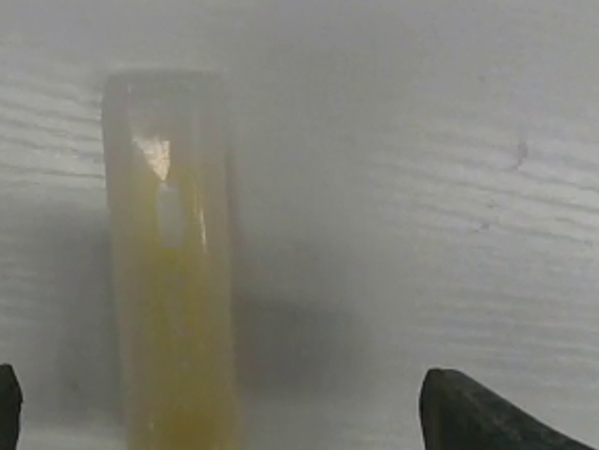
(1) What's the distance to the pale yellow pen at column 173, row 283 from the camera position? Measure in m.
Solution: approx. 0.158 m
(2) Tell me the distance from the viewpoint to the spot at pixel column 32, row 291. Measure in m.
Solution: approx. 0.165 m
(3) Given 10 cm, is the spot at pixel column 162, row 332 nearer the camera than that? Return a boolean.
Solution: false
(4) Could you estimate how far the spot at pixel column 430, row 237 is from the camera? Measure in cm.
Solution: approx. 17.0 cm
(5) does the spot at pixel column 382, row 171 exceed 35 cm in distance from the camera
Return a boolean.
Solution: false
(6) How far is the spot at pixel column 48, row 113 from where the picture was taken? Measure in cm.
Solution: approx. 16.1 cm
